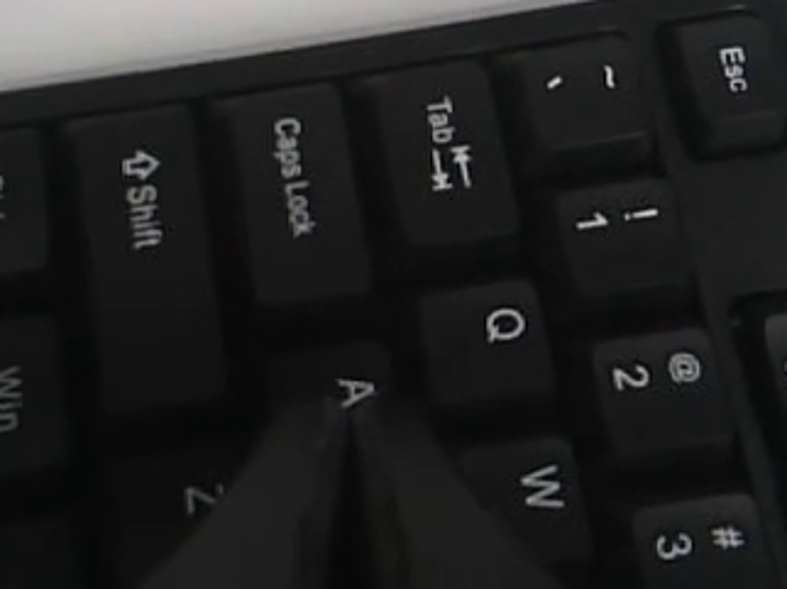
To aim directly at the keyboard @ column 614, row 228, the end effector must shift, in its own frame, up.
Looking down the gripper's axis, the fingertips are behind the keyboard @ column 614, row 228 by 3.4 centimetres.
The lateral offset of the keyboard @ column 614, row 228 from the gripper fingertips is 3.3 centimetres right.
